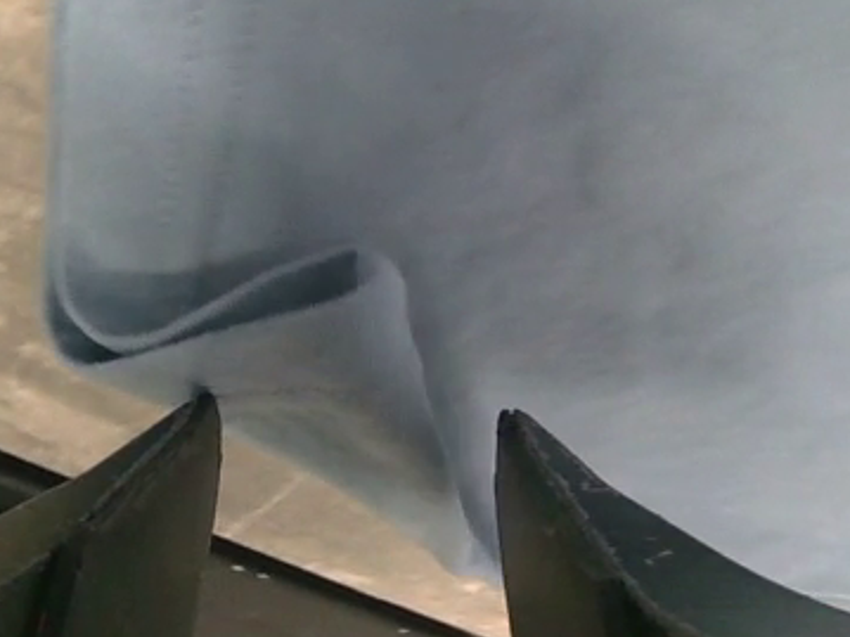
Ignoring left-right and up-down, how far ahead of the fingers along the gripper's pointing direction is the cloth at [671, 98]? Ignoring sideways offset, the cloth at [671, 98] is ahead of the fingertips along the approach axis by 1.0 inches.
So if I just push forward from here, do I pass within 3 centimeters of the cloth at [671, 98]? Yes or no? No.
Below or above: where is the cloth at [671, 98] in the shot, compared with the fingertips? In the shot, the cloth at [671, 98] is above the fingertips.
